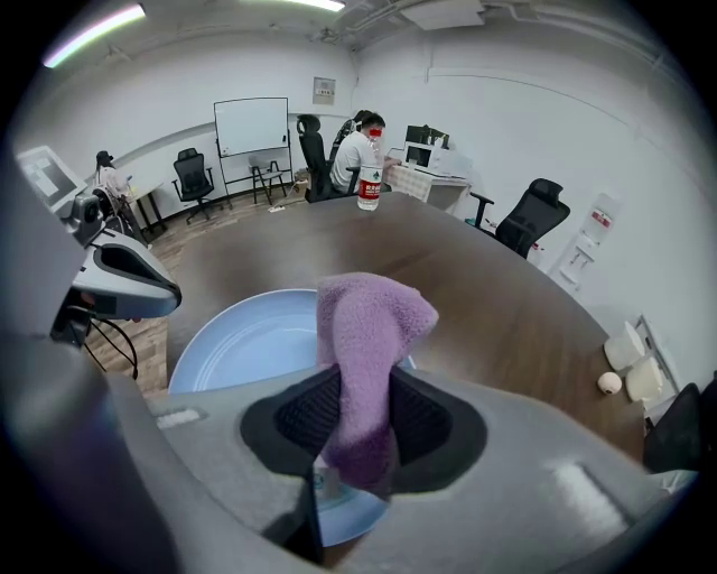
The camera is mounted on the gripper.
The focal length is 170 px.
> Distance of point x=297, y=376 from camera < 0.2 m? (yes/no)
Yes.
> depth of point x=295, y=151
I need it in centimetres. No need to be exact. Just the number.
273
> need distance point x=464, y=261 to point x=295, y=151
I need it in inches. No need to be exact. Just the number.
149
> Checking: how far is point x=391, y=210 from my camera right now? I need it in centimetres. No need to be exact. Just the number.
53
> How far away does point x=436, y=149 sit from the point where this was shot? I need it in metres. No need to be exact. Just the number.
1.31
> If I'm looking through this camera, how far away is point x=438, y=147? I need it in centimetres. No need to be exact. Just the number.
130
